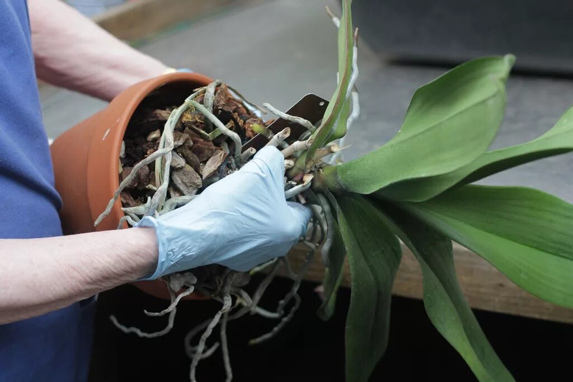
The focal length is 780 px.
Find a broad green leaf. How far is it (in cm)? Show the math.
Position in the image: (434, 129)
Endpoints: (338, 191), (513, 59)
Size in pixels = sqrt((513 - 338)**2 + (191 - 59)**2) = 219 px
Physical size ~ 16.9 cm
Distance from the camera = focal length * physical size / size in pixels = 780 * 16.9 / 219 = 60.2 cm
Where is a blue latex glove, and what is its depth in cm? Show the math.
Position in the image: (231, 220)
Endpoints: (149, 277), (299, 203)
Size in pixels = sqrt((299 - 149)**2 + (277 - 203)**2) = 167 px
Physical size ~ 14.8 cm
Distance from the camera = focal length * physical size / size in pixels = 780 * 14.8 / 167 = 69.1 cm
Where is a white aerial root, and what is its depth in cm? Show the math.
Position in the image: (149, 334)
Endpoints: (123, 331), (176, 311)
Size in pixels = sqrt((176 - 123)**2 + (331 - 311)**2) = 57 px
Physical size ~ 5.6 cm
Distance from the camera = focal length * physical size / size in pixels = 780 * 5.6 / 57 = 76.6 cm
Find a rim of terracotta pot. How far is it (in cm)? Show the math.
Position in the image: (112, 169)
Endpoints: (135, 284), (138, 83)
Size in pixels = sqrt((138 - 135)**2 + (284 - 83)**2) = 201 px
Physical size ~ 18.5 cm
Distance from the camera = focal length * physical size / size in pixels = 780 * 18.5 / 201 = 71.8 cm
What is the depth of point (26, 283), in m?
0.64
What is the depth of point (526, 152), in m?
0.61
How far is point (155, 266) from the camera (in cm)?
67.4
